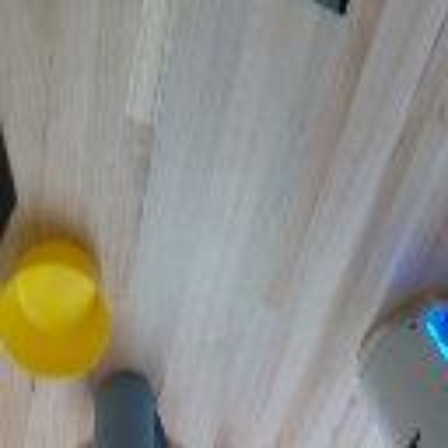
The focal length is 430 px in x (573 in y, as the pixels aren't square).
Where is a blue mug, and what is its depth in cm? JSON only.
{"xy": [127, 418], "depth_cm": 51.8}
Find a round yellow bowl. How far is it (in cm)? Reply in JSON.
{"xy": [54, 309], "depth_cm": 47.8}
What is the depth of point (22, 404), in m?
0.543
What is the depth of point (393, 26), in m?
0.443
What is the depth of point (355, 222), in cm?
53.7
